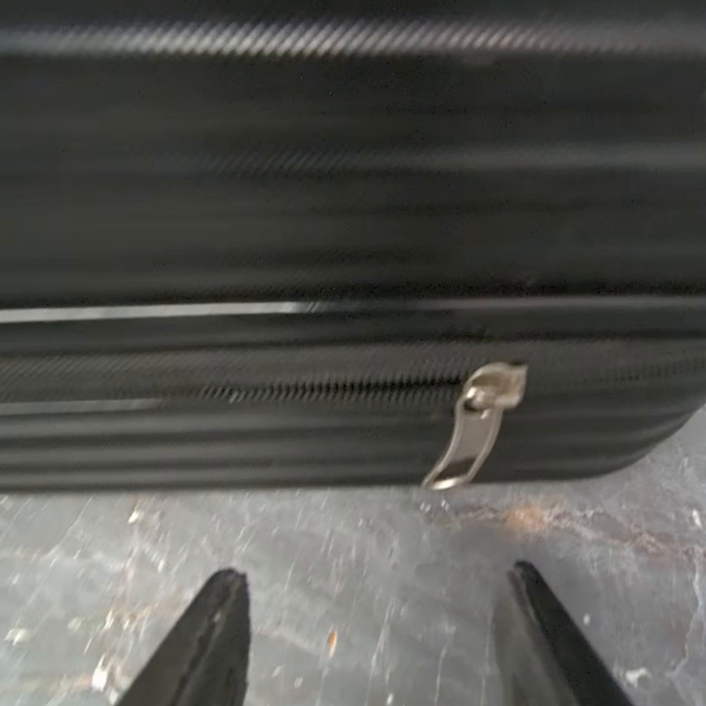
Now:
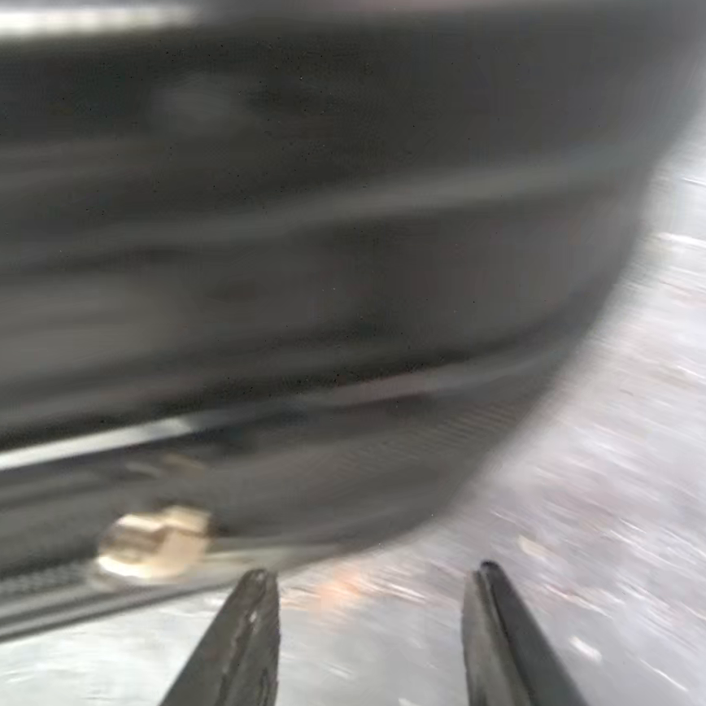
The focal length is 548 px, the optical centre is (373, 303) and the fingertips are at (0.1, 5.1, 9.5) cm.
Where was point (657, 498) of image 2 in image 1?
out of view
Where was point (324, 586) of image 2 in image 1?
[511, 511]
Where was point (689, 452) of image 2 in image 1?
out of view
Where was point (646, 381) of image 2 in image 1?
out of view
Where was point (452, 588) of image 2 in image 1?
[623, 535]
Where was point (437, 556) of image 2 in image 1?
[611, 508]
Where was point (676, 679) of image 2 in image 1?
out of view
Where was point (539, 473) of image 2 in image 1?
[705, 459]
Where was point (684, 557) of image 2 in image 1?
out of view
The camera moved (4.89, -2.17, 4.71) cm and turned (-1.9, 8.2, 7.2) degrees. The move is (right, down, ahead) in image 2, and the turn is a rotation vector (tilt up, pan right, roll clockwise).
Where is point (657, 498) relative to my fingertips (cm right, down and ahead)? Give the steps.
Match in image 1: out of view, so can't triangulate
Estimated depth ≈ 19.8 cm
Right of the camera ≈ 10.3 cm
Down from the camera ≈ 6.6 cm
From the fingertips = (right, down, depth) − fingertips = (10.3, 6.6, 19.8) − (0.1, 5.1, 9.5) = (10.2, 1.5, 10.3) cm
Between the fingers? no
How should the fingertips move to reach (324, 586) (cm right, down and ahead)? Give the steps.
Match in image 1: (511, 511)
Lens distortion: small
With the camera's turn undone = (511, 511) rotated by (1.9, -8.2, -7.2) degrees = (452, 472)
Disparity in x = 452 − 324 = 128 px
Pixels from centre = 452 − 373 = 79 px
Depth = (focal length × move right − pixels from centre × move ahead) ÷ disparity = (548 × 4.89 − 79 × 4.71) ÷ 128 = (2679.72 − 372.09) ÷ 128 = 2307.63 ÷ 128 = 18.0 cm
Right of the camera ≈ -1.6 cm
Down from the camera ≈ 8.7 cm
From the fingertips = (right, down, depth) − fingertips = (-1.6, 8.7, 18.0) − (0.1, 5.1, 9.5) = (-1.7, 3.6, 8.5) cm
Between the fingers? no
